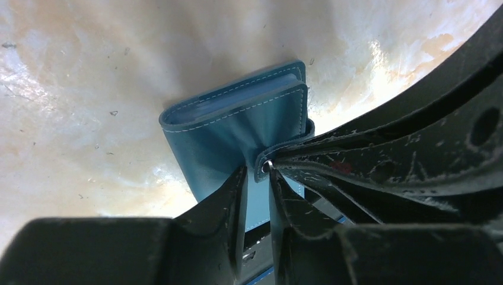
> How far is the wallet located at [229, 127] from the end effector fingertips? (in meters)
0.04 meters
